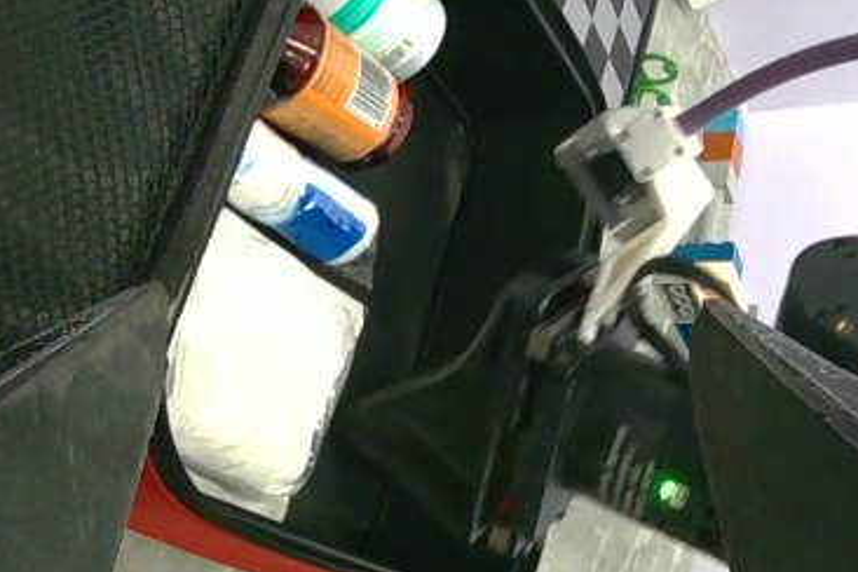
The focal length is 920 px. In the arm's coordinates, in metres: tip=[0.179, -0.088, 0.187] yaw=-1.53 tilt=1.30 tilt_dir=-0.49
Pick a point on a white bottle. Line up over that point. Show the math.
White bottle: pixel (282, 188)
Going straight down, the gripper lands at: (54, 307)
Offset right in the image: about 0.125 m
Offset up in the image: about 0.042 m
Image right, in the arm's axes = (cos(yaw), sin(yaw)) = (cos(-1.53), sin(-1.53)) = (0.041, -0.999)
Image up, in the arm's axes = (-sin(yaw), cos(yaw)) = (0.999, 0.041)
Move = offset right * image right + offset up * image up = 0.125 * (0.041, -0.999) + 0.042 * (0.999, 0.041) = (0.047, -0.123) m
Goal = tip + move = (0.179, -0.088) + (0.047, -0.123) = (0.226, -0.211) m
Distance to move = sqrt(0.047^2 + (-0.123)^2) = 0.132 m
Lined up before moving (within 0.02 m)? 0.132 >= 0.02, so no
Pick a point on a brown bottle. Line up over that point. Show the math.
Brown bottle: pixel (343, 106)
Going straight down, the gripper lands at: (54, 307)
Offset right in the image: about 0.143 m
Offset up in the image: about 0.074 m
Image right, in the arm's axes = (cos(yaw), sin(yaw)) = (cos(-1.53), sin(-1.53)) = (0.041, -0.999)
Image up, in the arm's axes = (-sin(yaw), cos(yaw)) = (0.999, 0.041)
Move = offset right * image right + offset up * image up = 0.143 * (0.041, -0.999) + 0.074 * (0.999, 0.041) = (0.080, -0.140) m
Goal = tip + move = (0.179, -0.088) + (0.080, -0.140) = (0.259, -0.228) m
Distance to move = sqrt(0.080^2 + (-0.140)^2) = 0.161 m
Lined up before moving (within 0.02 m)? 0.161 >= 0.02, so no
